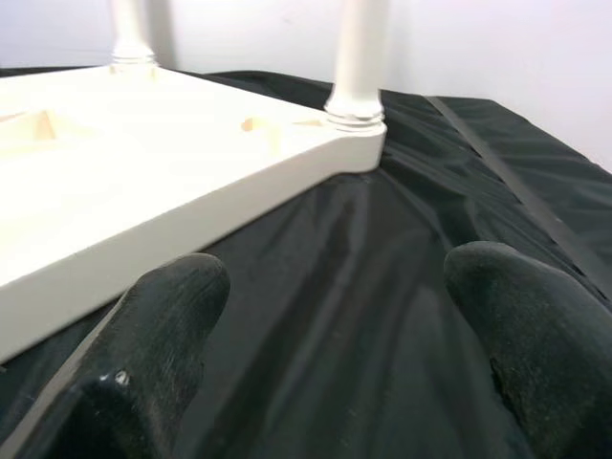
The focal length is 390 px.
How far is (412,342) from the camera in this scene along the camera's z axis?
0.186 metres

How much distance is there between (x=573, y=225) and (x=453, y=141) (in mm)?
167

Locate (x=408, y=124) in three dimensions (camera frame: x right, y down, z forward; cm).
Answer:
(10.6, -10.3, 39.8)

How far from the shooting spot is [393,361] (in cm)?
17.6

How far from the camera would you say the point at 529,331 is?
7.0cm

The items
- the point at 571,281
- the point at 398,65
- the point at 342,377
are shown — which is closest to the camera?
the point at 571,281

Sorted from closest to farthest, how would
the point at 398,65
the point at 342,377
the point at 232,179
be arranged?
the point at 342,377, the point at 232,179, the point at 398,65

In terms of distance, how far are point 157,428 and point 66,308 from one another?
0.156 metres

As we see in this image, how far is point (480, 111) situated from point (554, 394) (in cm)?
48.0

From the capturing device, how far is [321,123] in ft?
1.109

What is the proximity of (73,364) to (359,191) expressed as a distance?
266mm

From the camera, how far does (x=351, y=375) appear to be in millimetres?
170

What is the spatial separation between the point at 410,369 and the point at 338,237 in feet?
0.336

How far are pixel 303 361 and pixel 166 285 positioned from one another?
11.5 centimetres

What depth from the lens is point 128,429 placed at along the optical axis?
0.059 metres

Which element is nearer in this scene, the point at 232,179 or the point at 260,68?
the point at 232,179

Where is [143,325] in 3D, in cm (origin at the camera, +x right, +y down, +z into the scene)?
(-2.8, 1.7, 6.6)

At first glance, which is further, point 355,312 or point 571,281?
point 355,312

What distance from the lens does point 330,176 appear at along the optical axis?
32.7 centimetres

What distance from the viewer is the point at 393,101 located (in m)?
0.467

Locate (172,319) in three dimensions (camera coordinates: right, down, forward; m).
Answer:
(-0.024, 0.018, 0.070)

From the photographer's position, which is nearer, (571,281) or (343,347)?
(571,281)

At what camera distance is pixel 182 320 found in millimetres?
73
